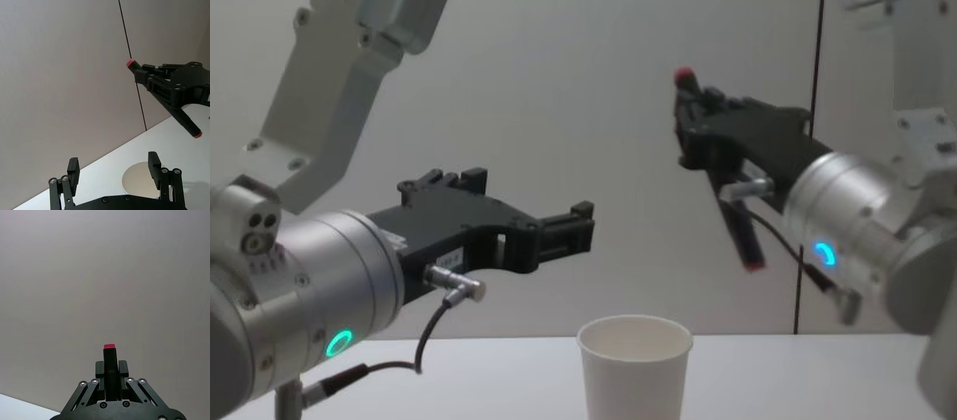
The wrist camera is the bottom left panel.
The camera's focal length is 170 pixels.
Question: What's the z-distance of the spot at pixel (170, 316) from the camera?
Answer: 0.390 meters

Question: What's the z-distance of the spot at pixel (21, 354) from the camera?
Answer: 0.568 meters

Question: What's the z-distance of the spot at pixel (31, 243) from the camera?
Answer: 0.464 meters

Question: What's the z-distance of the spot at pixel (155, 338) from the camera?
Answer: 0.412 meters

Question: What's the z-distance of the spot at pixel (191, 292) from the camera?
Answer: 0.365 meters

